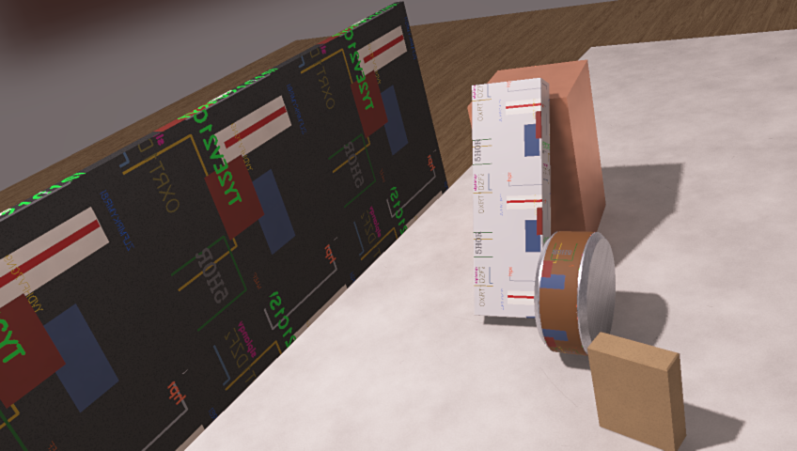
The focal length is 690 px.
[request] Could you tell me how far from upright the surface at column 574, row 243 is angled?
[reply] ~86 deg.
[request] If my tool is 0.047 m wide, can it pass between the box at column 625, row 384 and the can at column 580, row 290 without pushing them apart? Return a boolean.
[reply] False
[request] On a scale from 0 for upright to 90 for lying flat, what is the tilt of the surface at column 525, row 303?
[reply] ~31 deg.
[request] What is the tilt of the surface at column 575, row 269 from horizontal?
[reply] ~33 deg.
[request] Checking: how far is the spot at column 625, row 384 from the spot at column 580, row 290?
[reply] ~0.069 m.
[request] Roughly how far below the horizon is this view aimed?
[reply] ~26 deg.
